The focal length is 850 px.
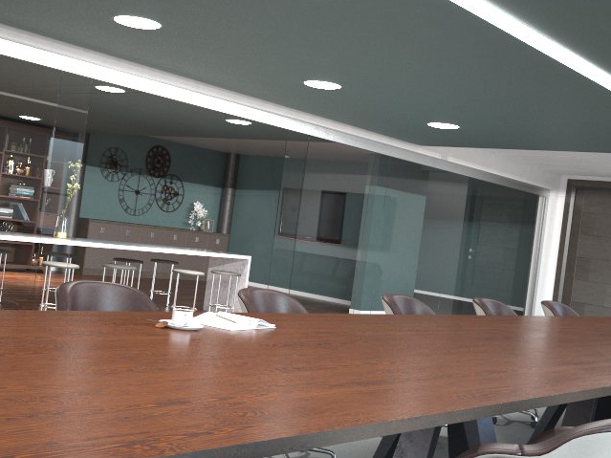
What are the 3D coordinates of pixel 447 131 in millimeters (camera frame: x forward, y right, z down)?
(7163, 1178, -816)

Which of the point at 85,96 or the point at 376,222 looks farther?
the point at 376,222

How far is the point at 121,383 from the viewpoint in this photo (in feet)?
5.68

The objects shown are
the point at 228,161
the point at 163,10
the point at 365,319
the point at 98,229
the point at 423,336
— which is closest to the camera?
the point at 423,336

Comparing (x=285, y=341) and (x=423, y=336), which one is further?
(x=423, y=336)

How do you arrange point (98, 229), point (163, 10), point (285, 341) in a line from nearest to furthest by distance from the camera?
1. point (285, 341)
2. point (163, 10)
3. point (98, 229)

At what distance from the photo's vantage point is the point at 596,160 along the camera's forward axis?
9205mm

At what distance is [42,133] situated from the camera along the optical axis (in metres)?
5.24

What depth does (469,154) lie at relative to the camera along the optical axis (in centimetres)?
927

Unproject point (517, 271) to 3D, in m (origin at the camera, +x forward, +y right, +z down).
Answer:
(10.68, 2.62, 0.52)

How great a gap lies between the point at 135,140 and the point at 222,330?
35.5 feet

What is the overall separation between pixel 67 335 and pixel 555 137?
17.3 ft

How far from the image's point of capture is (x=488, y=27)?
369cm

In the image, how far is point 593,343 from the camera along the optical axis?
4115mm

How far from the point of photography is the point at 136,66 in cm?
565

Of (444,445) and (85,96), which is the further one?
(85,96)

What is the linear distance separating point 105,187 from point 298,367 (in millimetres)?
11058

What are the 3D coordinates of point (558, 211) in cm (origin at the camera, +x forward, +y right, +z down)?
(1117, 326, -22)

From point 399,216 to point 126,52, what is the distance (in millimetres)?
3959

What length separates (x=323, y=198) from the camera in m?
7.53

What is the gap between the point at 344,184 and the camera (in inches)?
305

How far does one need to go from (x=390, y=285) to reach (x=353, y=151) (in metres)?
1.51

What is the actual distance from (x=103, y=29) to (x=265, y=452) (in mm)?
3679
